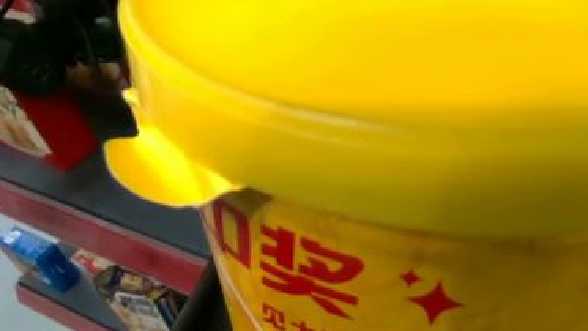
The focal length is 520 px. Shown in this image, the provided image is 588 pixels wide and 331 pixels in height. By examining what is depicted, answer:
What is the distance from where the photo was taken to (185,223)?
0.536m

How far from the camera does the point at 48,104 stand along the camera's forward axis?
0.606 metres

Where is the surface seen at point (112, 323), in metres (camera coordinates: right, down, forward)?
(-0.318, 0.281, 0.926)

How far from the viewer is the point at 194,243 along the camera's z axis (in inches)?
20.10

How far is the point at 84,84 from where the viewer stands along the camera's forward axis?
701 millimetres

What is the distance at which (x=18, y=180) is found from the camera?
2.138 feet

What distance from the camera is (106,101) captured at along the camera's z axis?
703mm

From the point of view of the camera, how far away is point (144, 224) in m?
0.547

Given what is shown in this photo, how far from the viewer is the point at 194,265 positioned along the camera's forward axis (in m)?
0.498

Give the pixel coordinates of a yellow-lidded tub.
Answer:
[457, 130]

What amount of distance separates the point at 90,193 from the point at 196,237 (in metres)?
0.164

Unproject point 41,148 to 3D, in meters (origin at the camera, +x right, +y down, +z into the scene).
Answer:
(-0.288, -0.018, 0.627)
